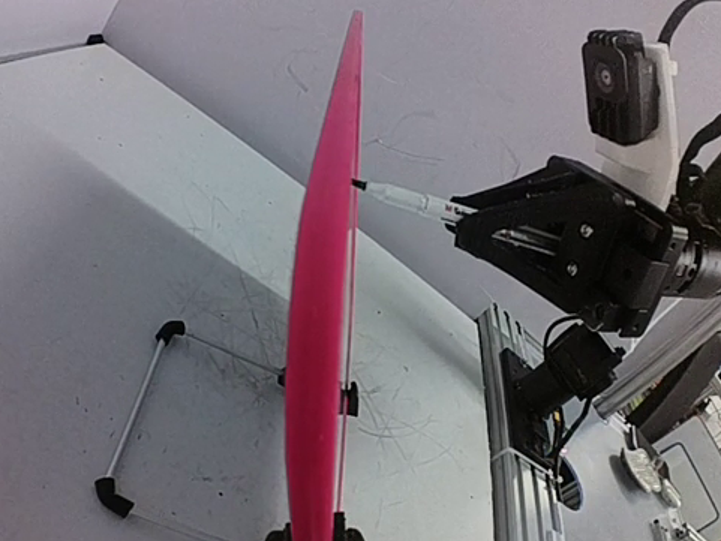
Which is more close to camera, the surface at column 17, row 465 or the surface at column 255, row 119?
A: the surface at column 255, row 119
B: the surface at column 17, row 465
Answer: B
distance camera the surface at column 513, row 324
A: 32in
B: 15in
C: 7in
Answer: A
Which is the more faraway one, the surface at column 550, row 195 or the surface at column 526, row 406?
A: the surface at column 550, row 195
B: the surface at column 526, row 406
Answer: B
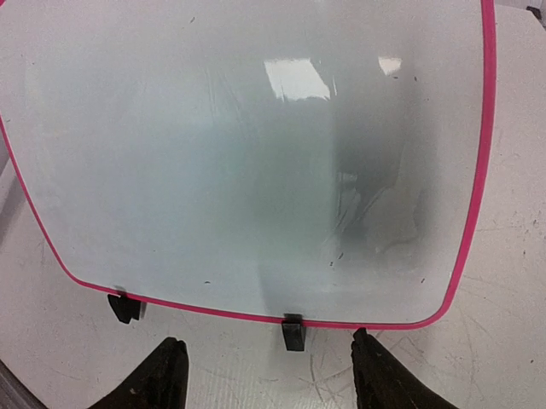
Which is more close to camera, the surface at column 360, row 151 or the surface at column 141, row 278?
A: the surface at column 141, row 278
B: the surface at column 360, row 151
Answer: B
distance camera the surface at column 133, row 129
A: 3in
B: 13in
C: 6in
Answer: C
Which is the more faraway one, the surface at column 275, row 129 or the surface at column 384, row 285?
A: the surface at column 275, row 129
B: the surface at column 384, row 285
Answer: B
